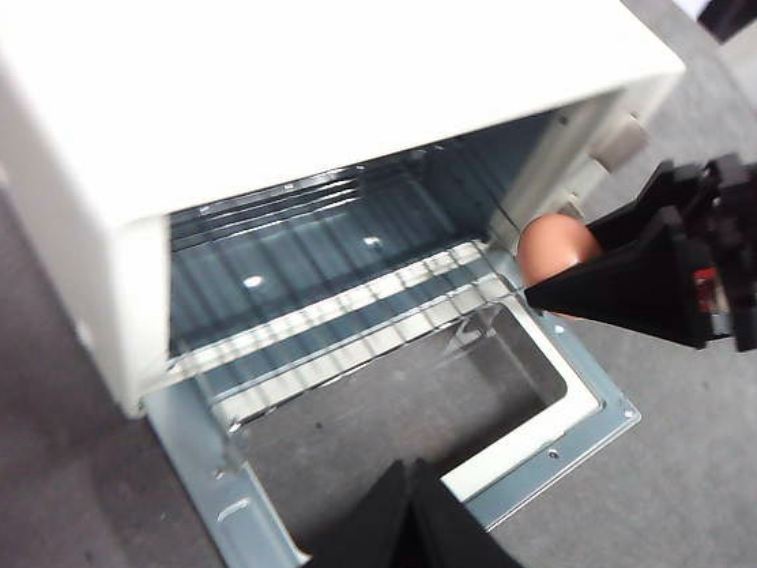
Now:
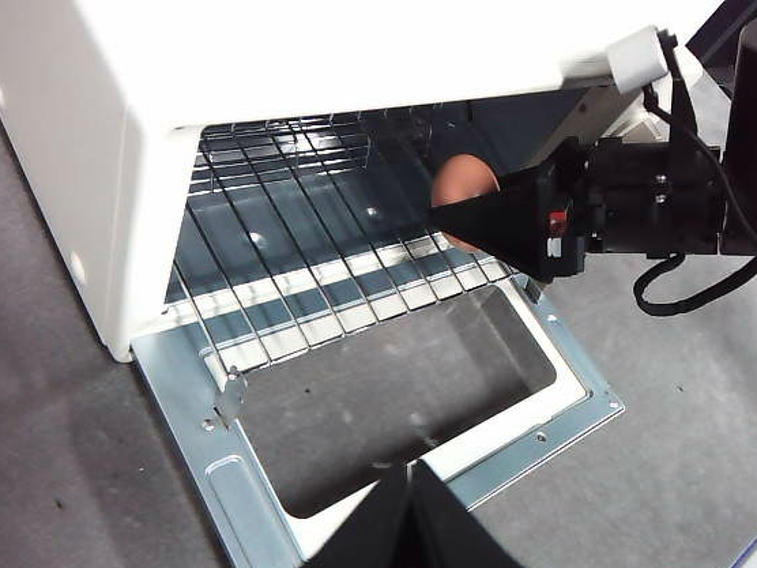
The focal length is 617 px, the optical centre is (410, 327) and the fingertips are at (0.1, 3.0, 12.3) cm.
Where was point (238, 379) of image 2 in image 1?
[240, 429]
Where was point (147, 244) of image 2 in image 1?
[137, 314]
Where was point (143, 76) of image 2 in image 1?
[103, 176]
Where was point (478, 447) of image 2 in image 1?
[491, 469]
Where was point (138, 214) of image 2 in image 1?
[120, 293]
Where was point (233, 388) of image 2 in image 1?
[237, 437]
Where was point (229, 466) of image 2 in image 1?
[240, 512]
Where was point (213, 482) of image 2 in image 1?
[225, 529]
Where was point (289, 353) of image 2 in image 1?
[293, 395]
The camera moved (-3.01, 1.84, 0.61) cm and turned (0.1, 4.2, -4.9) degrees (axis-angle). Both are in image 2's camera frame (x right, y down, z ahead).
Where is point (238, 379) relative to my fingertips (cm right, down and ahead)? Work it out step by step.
In image 1: (240, 429)
Lens distortion: small
Corrected for the turn = (240, 429) rotated by (-0.1, -4.2, 4.9) degrees = (182, 415)
Shift in x = 182 - 238 = -56 px
Pixels from centre = 182 - 410 = -228 px
Depth = (focal length * move right - pixels from centre * move ahead) / shift = (617 * (-3.01) - (-228) * 0.61) / (-56) = (-1857.17 - (-139.08)) / (-56) = -1718.09 / (-56) = 30.7 cm
Right of the camera = (x - centre x) * depth / focal length = (238 - 410) * 30.7 / 617 = -8.6 cm
Down from the camera = (y - centre y) * depth / focal length = (379 - 327) * 30.7 / 617 = 2.6 cm
From the fingertips = (right, down, depth) - fingertips = (-8.6, 2.6, 30.7) - (0.1, 3.0, 12.3) = (-8.7, -0.4, 18.4) cm
Between the fingers? no
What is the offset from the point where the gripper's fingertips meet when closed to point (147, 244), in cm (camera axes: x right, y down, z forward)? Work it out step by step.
In image 1: (137, 314)
Lens distortion: small
Corrected for the turn = (137, 314) rotated by (-0.1, -4.2, 4.9) degrees = (83, 289)
Shift in x = 83 - 147 = -64 px
Pixels from centre = 83 - 410 = -327 px
Depth = (focal length * move right - pixels from centre * move ahead) / shift = (617 * (-3.01) - (-327) * 0.61) / (-64) = (-1857.17 - (-199.47)) / (-64) = -1657.7 / (-64) = 25.9 cm
Right of the camera = (x - centre x) * depth / focal length = (147 - 410) * 25.9 / 617 = -11.0 cm
Down from the camera = (y - centre y) * depth / focal length = (244 - 327) * 25.9 / 617 = -3.5 cm
From the fingertips = (right, down, depth) - fingertips = (-11.0, -3.5, 25.9) - (0.1, 3.0, 12.3) = (-11.1, -6.5, 13.6) cm
Between the fingers? no
